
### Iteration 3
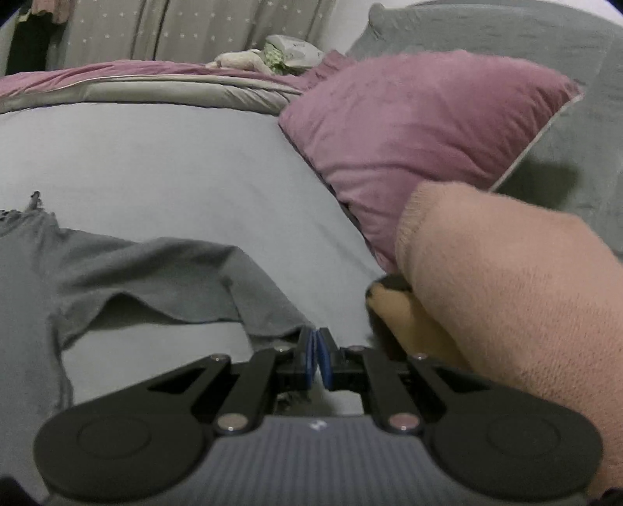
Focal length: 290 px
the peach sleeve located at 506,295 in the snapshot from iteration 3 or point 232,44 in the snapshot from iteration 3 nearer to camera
The peach sleeve located at 506,295 in the snapshot from iteration 3.

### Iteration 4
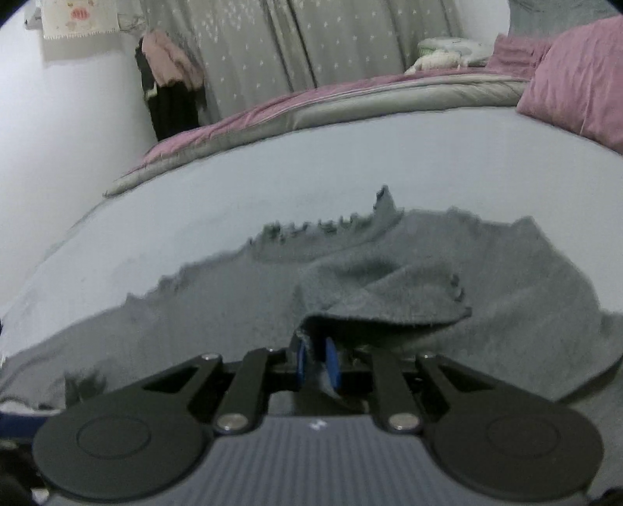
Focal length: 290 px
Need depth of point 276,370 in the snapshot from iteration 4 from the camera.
9.0 cm.
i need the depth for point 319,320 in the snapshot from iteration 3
26.7 cm.
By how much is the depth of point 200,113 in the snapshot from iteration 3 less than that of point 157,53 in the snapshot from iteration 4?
98.5 cm.
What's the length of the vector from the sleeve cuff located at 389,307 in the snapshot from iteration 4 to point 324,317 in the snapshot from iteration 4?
3.4 cm.
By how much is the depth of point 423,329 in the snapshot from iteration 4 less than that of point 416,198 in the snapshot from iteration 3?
6.6 cm.
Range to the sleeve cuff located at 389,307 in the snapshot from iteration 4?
14.1 cm.
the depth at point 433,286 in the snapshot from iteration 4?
15.0 cm.
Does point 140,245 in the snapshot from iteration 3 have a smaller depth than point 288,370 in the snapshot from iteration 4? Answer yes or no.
No.
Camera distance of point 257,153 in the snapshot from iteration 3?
52.5 cm.
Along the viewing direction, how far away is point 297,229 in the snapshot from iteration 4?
28.9 cm.
